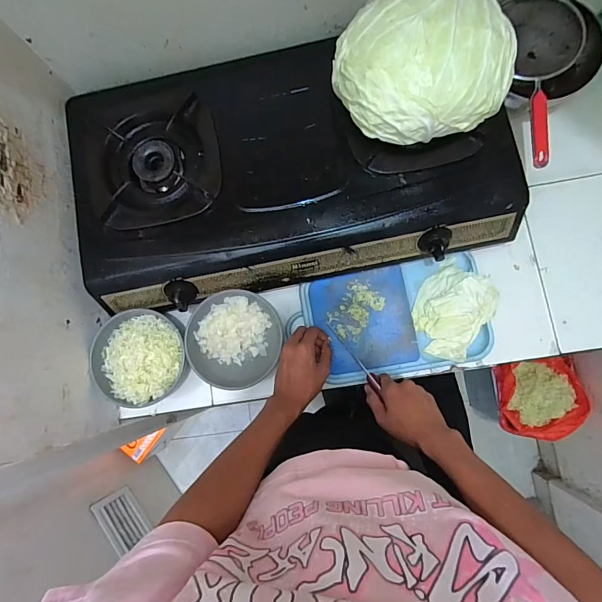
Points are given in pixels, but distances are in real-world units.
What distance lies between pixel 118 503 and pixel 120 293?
88.1 cm

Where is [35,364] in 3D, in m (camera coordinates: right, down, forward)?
(-0.367, 0.087, 0.529)

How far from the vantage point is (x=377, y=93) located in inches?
19.43

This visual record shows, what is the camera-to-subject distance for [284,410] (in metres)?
0.54

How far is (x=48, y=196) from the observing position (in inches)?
24.12

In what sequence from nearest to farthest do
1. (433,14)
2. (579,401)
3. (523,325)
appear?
1. (433,14)
2. (523,325)
3. (579,401)

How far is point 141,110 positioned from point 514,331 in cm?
74.4

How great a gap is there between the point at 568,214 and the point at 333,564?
0.69m

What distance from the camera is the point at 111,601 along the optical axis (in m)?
0.28

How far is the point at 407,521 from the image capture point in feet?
1.16

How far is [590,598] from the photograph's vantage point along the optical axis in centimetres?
32.3

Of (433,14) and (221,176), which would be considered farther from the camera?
(221,176)

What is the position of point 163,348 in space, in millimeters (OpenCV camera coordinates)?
(-232, 81, 646)

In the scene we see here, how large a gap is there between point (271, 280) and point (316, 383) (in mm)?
187

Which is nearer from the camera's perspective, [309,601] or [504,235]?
[309,601]

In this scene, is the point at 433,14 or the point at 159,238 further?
the point at 159,238

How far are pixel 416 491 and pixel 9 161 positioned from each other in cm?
66.6

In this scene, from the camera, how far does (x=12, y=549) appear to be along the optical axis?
31.45 inches

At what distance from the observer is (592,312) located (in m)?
0.66

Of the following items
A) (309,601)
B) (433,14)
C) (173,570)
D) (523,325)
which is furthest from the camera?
(523,325)

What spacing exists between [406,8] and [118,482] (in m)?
1.38

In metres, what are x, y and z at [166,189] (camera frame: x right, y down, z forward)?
(-0.228, -0.190, 0.653)

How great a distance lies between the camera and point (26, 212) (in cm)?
55.6
